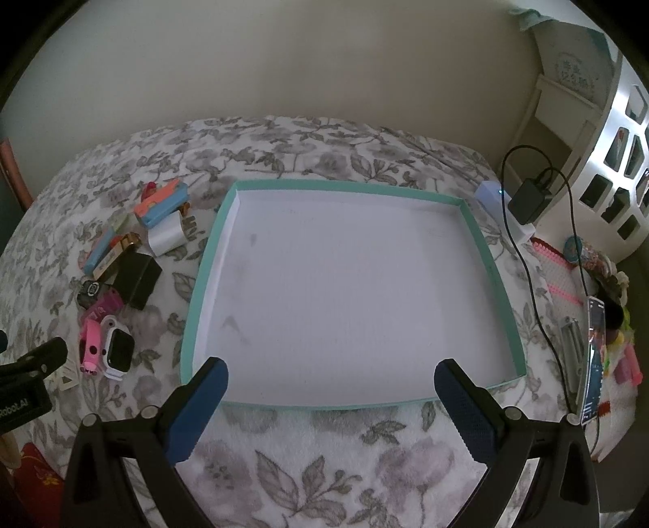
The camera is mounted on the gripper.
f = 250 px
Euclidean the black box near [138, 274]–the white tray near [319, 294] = 18.1 centimetres
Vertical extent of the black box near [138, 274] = 2.8 centimetres
